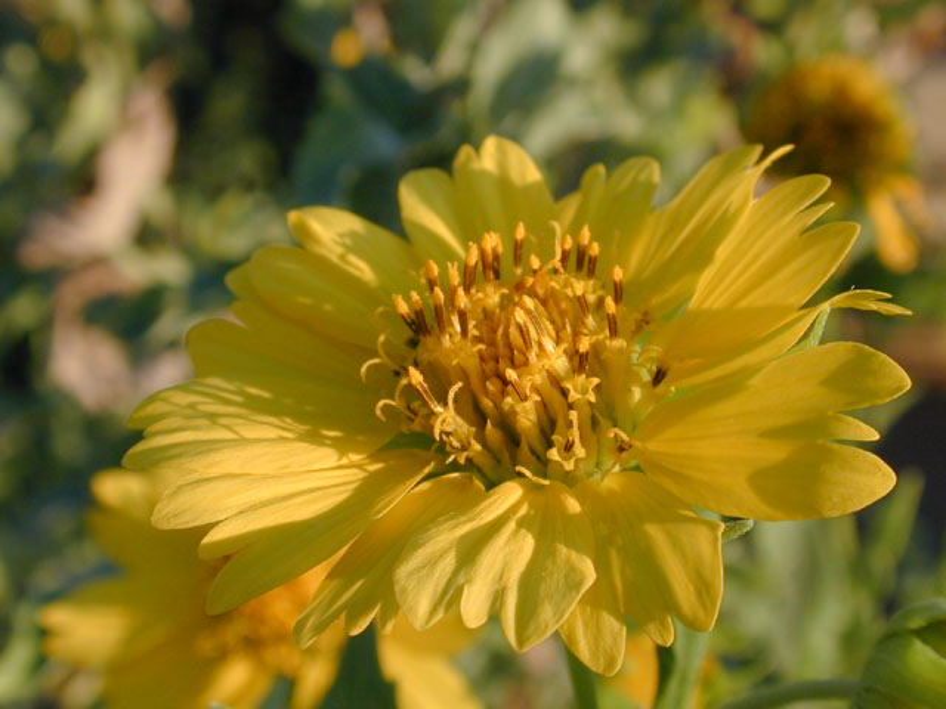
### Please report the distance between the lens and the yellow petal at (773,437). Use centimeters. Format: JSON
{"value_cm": 8.5}

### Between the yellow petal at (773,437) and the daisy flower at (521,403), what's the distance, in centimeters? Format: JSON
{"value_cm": 1.8}

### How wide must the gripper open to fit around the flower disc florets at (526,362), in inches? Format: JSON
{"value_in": 0.7}

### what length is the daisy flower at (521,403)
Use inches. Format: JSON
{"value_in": 1.9}

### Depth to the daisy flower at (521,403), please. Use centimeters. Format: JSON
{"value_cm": 9.7}

